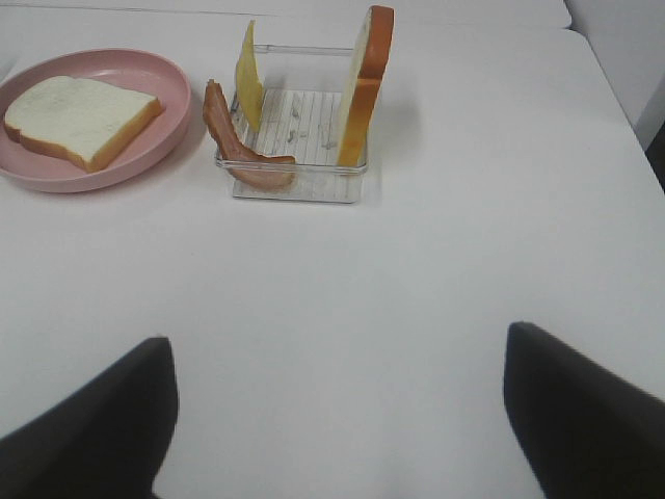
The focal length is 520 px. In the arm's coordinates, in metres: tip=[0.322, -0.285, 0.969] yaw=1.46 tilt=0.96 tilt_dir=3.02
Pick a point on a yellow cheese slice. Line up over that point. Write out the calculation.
Yellow cheese slice: pixel (247, 85)
Going straight down, the gripper lands: below the image
Gap right in the image: about -0.074 m
Gap up in the image: about 0.374 m
Image right, in the arm's axes = (cos(yaw), sin(yaw)) = (cos(1.46), sin(1.46)) = (0.111, 0.994)
Image up, in the arm's axes = (-sin(yaw), cos(yaw)) = (-0.994, 0.111)
Move = gap right * image right + gap up * image up = -0.074 * (0.111, 0.994) + 0.374 * (-0.994, 0.111) = (-0.380, -0.032) m
Goal = tip + move = (0.322, -0.285) + (-0.380, -0.032) = (-0.058, -0.317) m
Length of the move = sqrt((-0.380)^2 + (-0.032)^2) = 0.381 m
Lined up already (within 0.02 m)? 0.381 >= 0.02, so no
